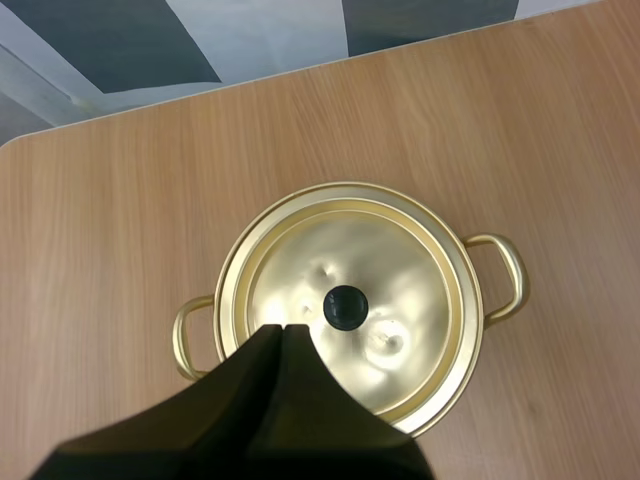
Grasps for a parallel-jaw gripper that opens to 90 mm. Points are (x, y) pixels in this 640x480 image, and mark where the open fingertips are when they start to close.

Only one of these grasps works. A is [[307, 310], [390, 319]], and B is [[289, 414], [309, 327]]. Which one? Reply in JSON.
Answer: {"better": "A", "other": "misses"}

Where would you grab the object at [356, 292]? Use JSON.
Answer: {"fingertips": [[322, 339], [376, 283]]}

